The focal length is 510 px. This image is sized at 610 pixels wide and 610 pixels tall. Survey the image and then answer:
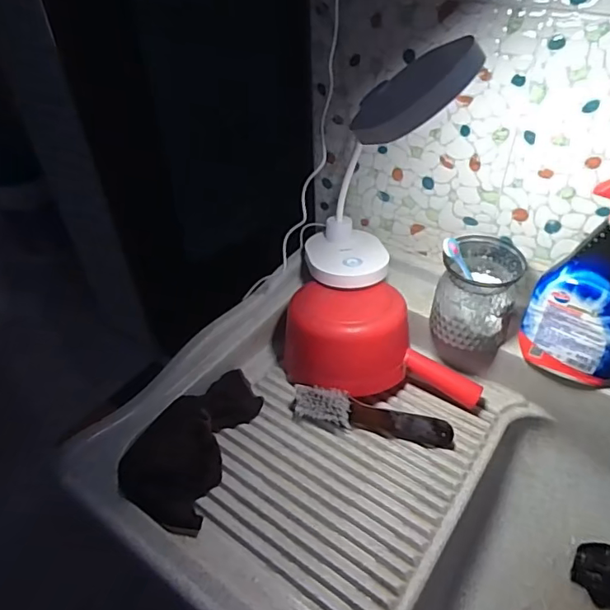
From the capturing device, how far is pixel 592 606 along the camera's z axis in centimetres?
61.7

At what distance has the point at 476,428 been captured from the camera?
0.669m

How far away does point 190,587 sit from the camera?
478 millimetres

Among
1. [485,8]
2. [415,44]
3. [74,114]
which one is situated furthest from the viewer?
[74,114]

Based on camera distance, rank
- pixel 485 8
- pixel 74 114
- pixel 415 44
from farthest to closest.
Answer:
pixel 74 114 > pixel 415 44 > pixel 485 8

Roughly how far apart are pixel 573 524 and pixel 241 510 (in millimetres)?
451

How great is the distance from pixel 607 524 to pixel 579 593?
10.2cm

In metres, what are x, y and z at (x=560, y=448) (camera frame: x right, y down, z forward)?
(0.364, 0.204, 0.723)

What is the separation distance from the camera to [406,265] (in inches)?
31.97

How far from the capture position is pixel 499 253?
2.215 ft

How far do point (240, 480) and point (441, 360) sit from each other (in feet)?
1.155

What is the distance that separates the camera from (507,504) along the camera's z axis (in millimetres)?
694

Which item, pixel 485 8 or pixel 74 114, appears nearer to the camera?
pixel 485 8

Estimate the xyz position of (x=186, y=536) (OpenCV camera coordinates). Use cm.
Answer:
(-12.5, 24.4, 53.7)

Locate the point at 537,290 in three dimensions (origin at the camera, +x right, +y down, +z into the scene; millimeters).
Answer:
(283, -18, 617)

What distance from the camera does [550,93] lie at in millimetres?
562

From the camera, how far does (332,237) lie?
78.4 cm

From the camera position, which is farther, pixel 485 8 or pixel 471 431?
pixel 471 431

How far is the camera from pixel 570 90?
1.800 feet

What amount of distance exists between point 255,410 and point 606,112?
535mm

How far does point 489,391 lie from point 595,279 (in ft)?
0.747

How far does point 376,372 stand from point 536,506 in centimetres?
29.1

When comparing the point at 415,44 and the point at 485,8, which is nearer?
the point at 485,8
